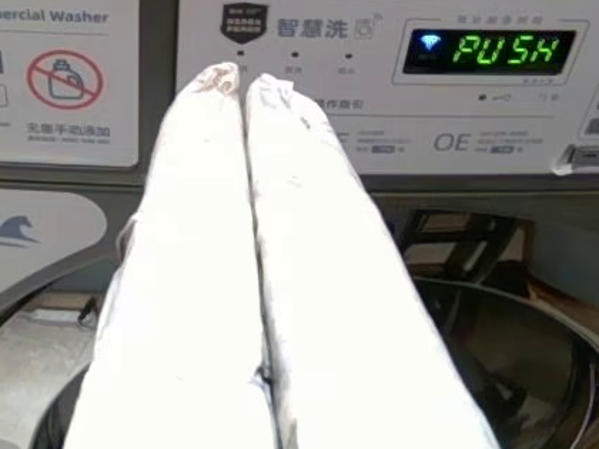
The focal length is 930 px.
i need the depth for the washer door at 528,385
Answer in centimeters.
~64.6 centimeters.
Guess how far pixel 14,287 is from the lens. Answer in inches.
~19.3 inches.
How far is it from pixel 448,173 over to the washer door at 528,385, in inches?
~9.5 inches.
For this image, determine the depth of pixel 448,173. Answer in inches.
~17.9 inches.
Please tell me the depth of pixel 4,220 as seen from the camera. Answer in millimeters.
~452 millimeters.
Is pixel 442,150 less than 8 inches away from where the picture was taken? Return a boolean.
False
